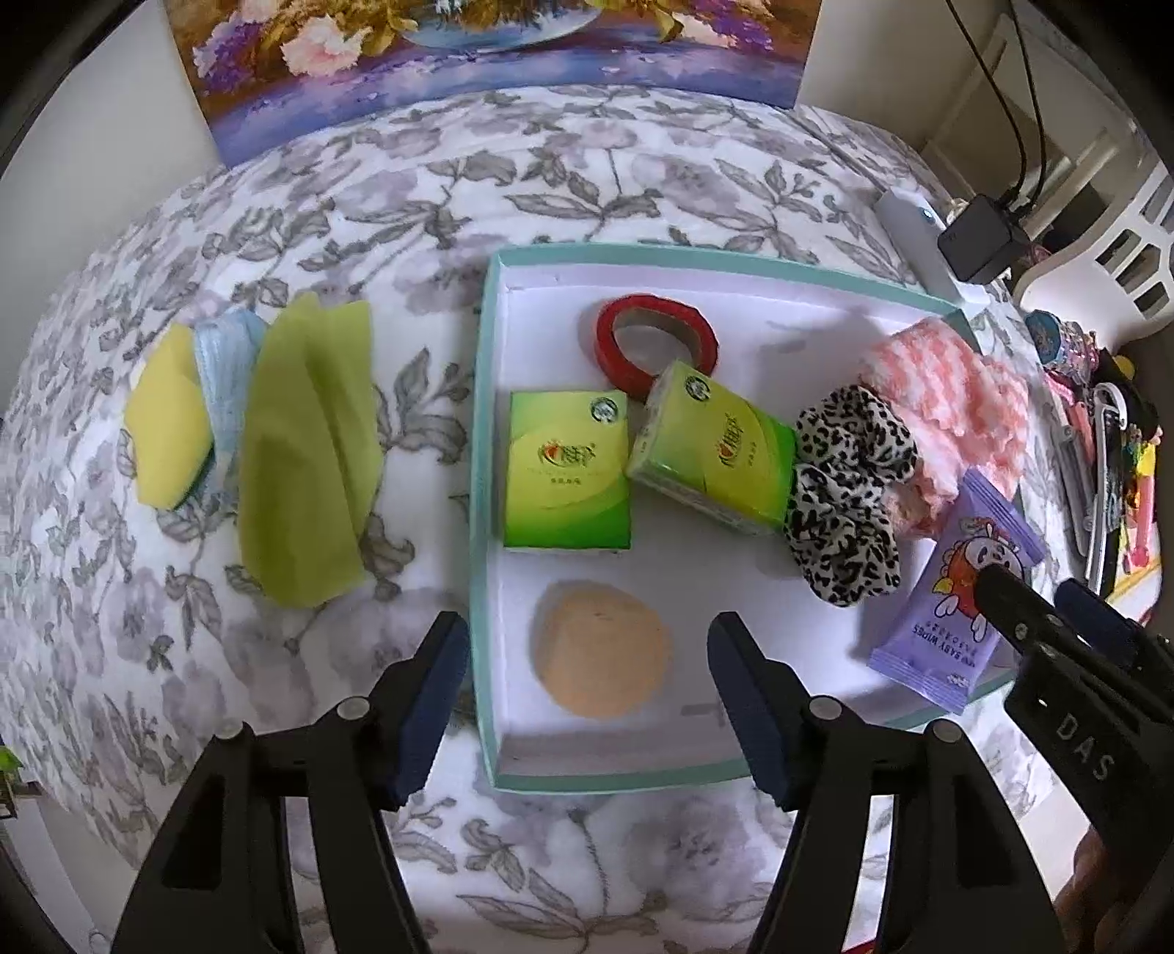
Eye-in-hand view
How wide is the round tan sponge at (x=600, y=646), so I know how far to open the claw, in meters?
0.057
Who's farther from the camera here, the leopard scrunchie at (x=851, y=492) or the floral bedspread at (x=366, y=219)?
floral bedspread
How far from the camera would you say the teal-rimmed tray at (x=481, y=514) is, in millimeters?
165
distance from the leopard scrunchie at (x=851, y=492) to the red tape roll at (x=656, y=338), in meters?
0.117
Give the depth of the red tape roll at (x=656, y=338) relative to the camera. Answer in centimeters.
21.0
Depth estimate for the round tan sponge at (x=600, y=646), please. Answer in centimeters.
16.4
